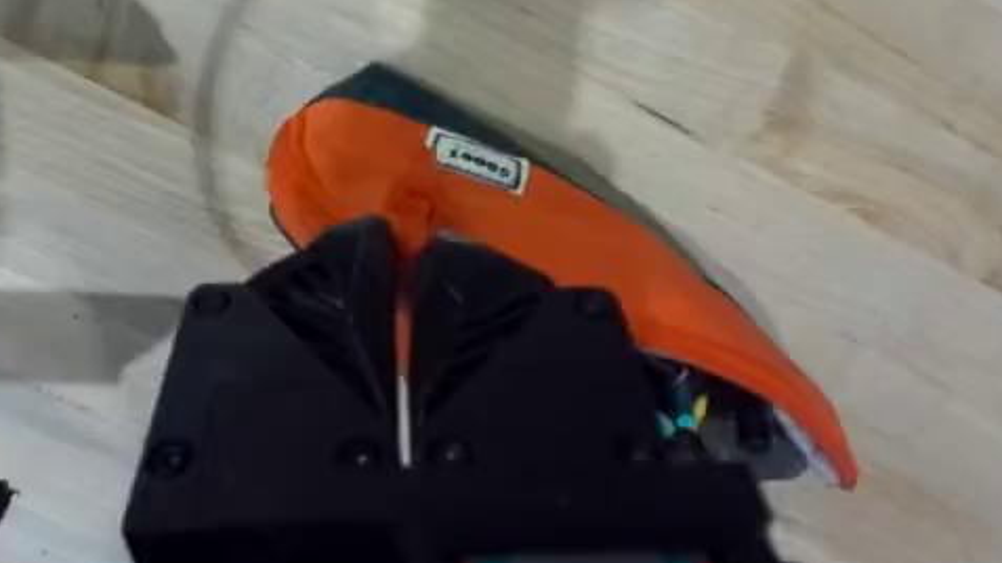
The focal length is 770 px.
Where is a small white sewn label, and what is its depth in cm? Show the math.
Position in the image: (477, 160)
Edges: (427, 142), (526, 178)
Span in pixels = sqrt((526 - 427)^2 + (178 - 142)^2) = 105 px
Actual span: about 3.7 cm
Distance = focal length * actual span / span in pixels = 770 * 3.7 / 105 = 27.1 cm
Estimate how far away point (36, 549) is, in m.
0.360
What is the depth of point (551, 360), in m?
0.122
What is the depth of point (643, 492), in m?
0.099
